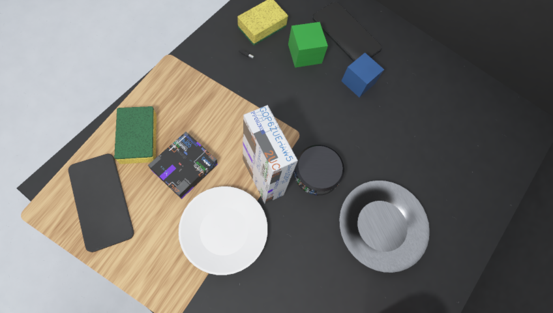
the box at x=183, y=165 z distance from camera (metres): 0.638
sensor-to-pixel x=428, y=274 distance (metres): 0.639
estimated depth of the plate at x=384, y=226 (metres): 0.657
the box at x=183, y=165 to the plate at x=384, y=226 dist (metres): 0.359
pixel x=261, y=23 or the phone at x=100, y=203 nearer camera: phone at x=100, y=203
